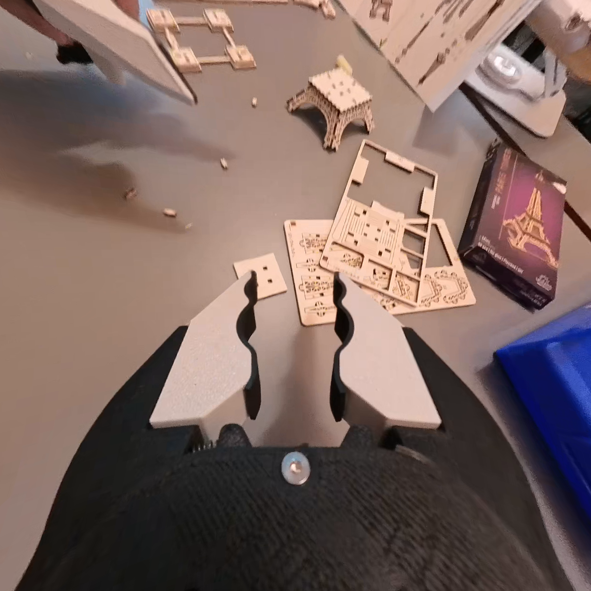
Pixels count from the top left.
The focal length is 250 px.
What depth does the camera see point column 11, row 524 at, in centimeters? 11.9 centimeters
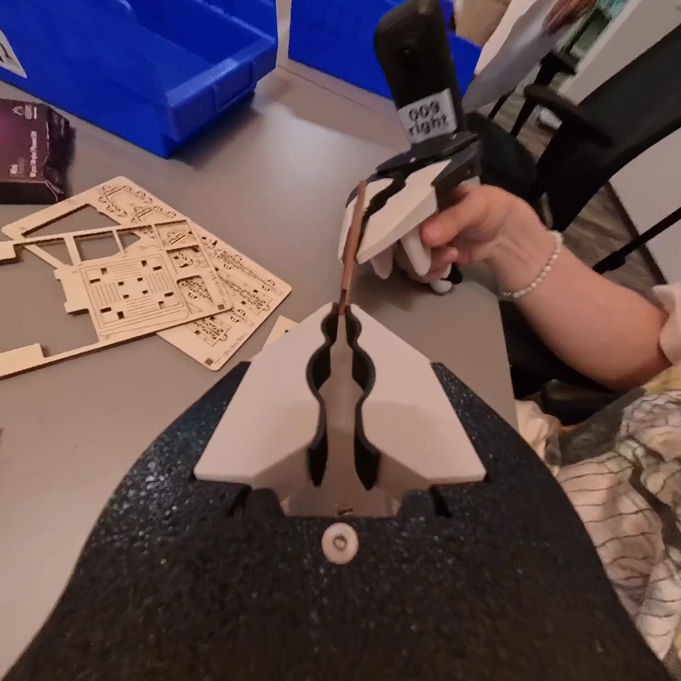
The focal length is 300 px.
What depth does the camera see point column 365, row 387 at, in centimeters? 10.5 centimeters
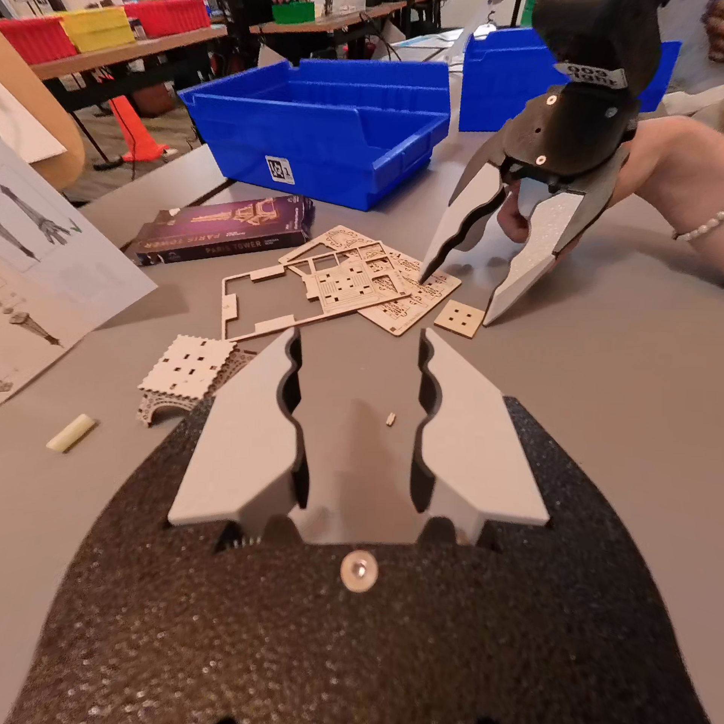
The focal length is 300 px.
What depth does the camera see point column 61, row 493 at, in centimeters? 18.5 centimeters
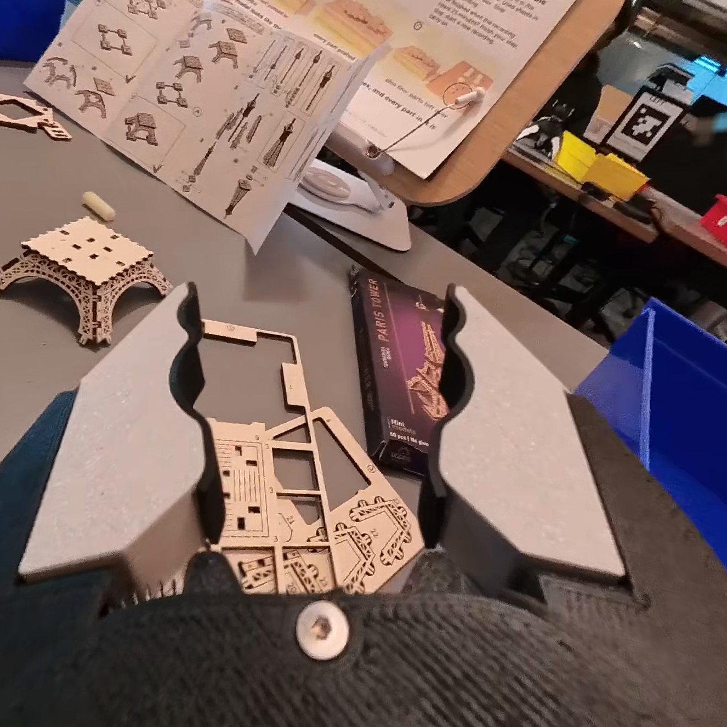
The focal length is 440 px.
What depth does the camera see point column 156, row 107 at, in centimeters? 35.4 centimeters
